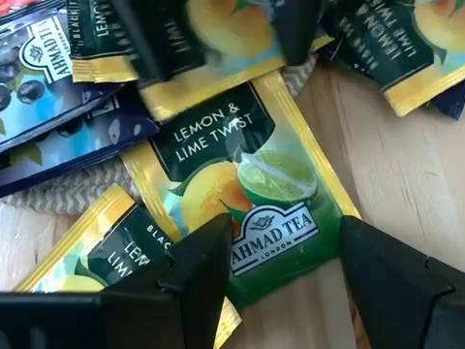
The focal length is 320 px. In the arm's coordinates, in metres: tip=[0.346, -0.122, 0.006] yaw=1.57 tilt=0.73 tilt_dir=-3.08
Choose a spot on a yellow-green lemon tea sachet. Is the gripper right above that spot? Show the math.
Yellow-green lemon tea sachet: pixel (234, 160)
Where the gripper would land: (293, 232)
Gap right in the picture ~ -0.020 m
Gap up in the picture ~ 0.025 m
Picture right, in the arm's axes = (cos(yaw), sin(yaw)) = (cos(1.57), sin(1.57)) = (0.001, 1.000)
Picture up, in the arm's axes = (-sin(yaw), cos(yaw)) = (-1.000, 0.001)
Move = gap right * picture right + gap up * picture up = -0.020 * (0.001, 1.000) + 0.025 * (-1.000, 0.001) = (-0.025, -0.020) m
Goal = tip + move = (0.346, -0.122) + (-0.025, -0.020) = (0.321, -0.142) m
Length of the move = sqrt((-0.025)**2 + (-0.020)**2) = 0.032 m
Lined up (within 0.02 m)? 0.032 >= 0.02, so no
